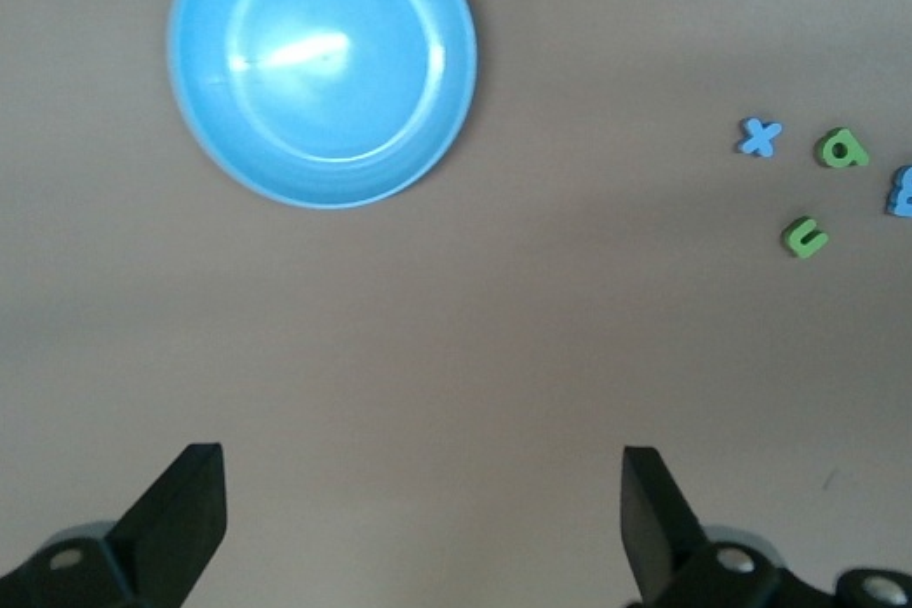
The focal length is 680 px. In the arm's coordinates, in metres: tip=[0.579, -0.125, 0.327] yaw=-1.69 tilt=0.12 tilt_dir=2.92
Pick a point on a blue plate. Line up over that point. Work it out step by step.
Blue plate: at (322, 30)
Spot straight below the gripper: (456, 219)
Error right in the picture ≈ -0.087 m
Error up in the picture ≈ 0.133 m
Picture right, in the arm's axes = (cos(yaw), sin(yaw)) = (cos(-1.69), sin(-1.69)) = (-0.119, -0.993)
Picture up, in the arm's axes = (-sin(yaw), cos(yaw)) = (0.993, -0.119)
Move = error right × picture right + error up × picture up = -0.087 × (-0.119, -0.993) + 0.133 × (0.993, -0.119) = (0.142, 0.071) m
New position = tip + move = (0.579, -0.125) + (0.142, 0.071) = (0.721, -0.054) m
Length of the move = √(0.142² + 0.071²) = 0.159 m
Lined up before the move (within 0.02 m)? 0.159 ≥ 0.02, so no
